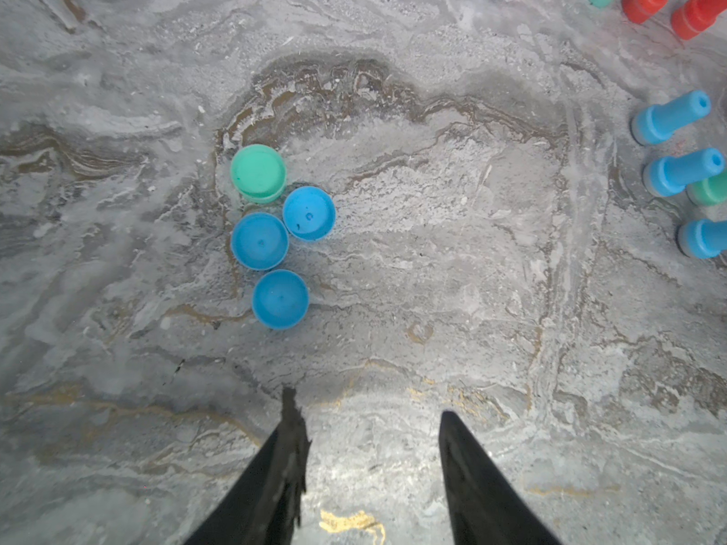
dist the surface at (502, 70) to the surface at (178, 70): 0.194 m
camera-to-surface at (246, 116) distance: 0.159 m
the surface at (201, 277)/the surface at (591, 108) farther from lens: the surface at (591, 108)
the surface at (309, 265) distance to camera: 0.159 m
